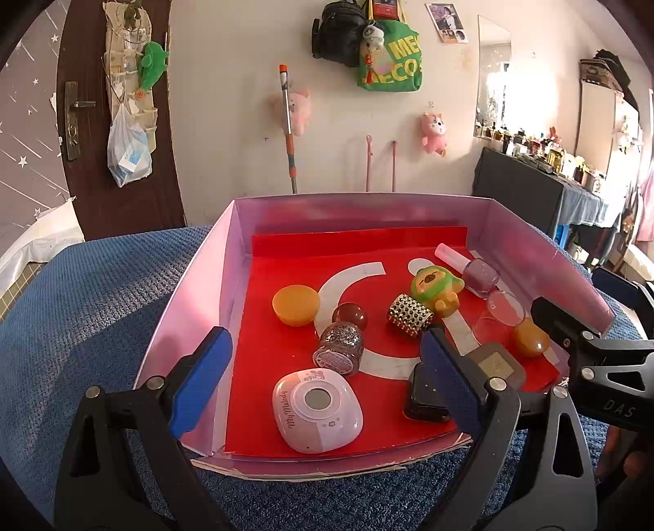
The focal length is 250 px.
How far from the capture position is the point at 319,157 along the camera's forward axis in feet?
4.073

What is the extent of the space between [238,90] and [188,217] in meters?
0.797

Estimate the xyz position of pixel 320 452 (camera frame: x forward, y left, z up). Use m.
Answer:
(0.101, 0.002, -0.097)

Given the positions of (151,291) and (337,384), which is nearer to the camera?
(337,384)

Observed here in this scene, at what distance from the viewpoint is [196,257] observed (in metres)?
0.156

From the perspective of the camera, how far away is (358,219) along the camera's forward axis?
26.5 cm

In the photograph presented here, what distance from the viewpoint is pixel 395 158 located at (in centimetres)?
127.5

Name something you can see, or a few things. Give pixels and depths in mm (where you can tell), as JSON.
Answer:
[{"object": "dark red ball", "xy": [350, 317], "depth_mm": 176}, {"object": "glittery silver jar", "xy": [338, 347], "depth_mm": 150}, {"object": "orange puck-shaped lid", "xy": [295, 304], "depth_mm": 194}, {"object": "blue waffle-weave cloth", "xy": [82, 294]}, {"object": "pink-walled cardboard box", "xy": [192, 294], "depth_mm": 145}]

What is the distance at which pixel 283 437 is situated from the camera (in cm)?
10.6

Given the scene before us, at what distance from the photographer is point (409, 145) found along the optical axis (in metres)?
1.237

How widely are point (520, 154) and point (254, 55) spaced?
156.7 cm

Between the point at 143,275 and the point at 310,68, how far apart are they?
120.7cm

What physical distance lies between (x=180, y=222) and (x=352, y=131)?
108.0cm

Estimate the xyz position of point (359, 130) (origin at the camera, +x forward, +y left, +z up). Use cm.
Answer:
(117.5, -17.9, 67.8)

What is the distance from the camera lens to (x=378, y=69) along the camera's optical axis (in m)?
0.881

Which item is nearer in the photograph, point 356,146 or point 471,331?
point 471,331

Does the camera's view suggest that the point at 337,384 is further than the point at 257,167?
No

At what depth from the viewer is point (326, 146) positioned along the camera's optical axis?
1.210 m
